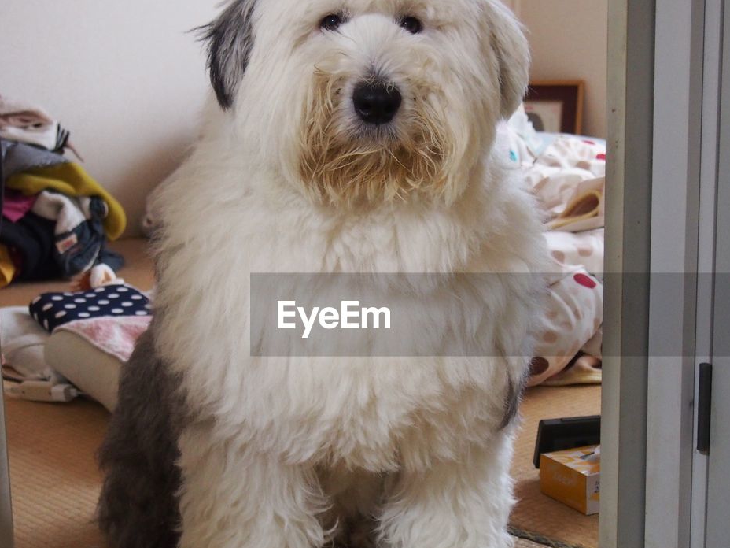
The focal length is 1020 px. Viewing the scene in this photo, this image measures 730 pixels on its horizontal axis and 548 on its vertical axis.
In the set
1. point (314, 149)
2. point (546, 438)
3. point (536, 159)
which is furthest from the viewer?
point (536, 159)

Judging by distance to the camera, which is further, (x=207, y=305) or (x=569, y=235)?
(x=569, y=235)

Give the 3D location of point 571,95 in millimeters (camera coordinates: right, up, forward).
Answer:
(1180, 1017, 5811)

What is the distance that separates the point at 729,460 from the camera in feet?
5.22

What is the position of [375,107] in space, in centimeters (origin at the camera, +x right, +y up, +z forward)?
(1, 21, 128)

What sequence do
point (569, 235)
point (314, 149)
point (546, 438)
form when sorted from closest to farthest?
point (314, 149) < point (546, 438) < point (569, 235)

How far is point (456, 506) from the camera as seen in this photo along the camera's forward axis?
61.6 inches

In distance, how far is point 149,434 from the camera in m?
1.60

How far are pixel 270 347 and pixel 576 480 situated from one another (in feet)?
2.84

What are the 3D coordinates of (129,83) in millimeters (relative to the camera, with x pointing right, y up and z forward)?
(-1119, 902, 4919)

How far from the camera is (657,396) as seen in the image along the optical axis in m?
1.65

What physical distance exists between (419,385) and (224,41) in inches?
21.1

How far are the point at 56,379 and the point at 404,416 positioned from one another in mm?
1675

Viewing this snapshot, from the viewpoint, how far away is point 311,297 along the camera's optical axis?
4.49 ft

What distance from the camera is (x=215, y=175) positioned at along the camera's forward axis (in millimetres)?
1441

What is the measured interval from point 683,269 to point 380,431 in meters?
0.57

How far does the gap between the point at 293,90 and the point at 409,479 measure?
0.64 meters

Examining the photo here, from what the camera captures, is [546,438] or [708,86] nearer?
[708,86]

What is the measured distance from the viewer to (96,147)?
485 cm

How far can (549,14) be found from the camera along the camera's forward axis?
235 inches

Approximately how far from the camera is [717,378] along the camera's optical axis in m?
1.59

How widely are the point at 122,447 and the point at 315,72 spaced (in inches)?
29.8

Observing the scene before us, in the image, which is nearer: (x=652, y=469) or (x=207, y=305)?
(x=207, y=305)
